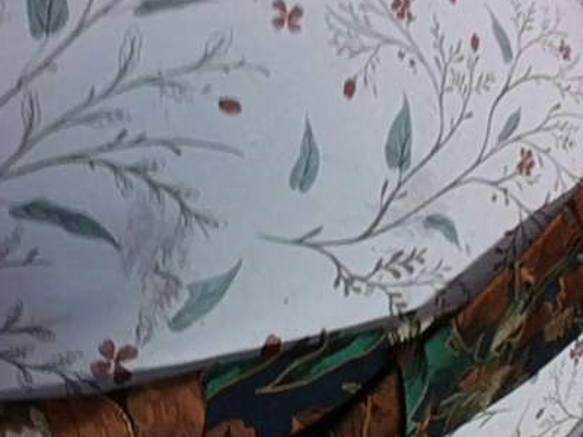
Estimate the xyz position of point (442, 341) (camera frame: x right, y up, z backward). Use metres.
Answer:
(0.061, -0.049, -0.189)

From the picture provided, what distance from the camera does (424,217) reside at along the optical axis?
0.203 m

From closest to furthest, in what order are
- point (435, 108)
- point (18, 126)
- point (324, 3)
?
point (18, 126) → point (324, 3) → point (435, 108)

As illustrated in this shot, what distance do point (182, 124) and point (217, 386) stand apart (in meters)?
0.085

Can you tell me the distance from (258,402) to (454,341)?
8.5cm

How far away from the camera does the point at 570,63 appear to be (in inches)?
10.38

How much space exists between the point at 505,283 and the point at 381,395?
79mm

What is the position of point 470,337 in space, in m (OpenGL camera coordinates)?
(0.076, -0.050, -0.197)

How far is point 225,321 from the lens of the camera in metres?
0.161

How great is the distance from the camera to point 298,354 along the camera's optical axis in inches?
6.62

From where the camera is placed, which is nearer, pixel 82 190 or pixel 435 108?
pixel 82 190

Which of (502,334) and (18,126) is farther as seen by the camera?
(502,334)

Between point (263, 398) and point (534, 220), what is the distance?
0.559ft

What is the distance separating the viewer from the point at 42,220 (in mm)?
134

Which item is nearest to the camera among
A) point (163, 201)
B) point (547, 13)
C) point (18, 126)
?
point (18, 126)

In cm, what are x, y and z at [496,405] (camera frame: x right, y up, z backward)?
(10.8, -9.7, -23.3)

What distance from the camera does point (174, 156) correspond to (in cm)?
15.2

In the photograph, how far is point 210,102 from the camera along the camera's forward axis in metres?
0.158

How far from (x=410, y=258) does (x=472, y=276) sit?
4.2 centimetres

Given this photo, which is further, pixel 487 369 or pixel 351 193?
pixel 487 369

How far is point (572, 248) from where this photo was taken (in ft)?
0.803

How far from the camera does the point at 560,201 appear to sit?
0.255m

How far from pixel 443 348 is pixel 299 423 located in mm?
65
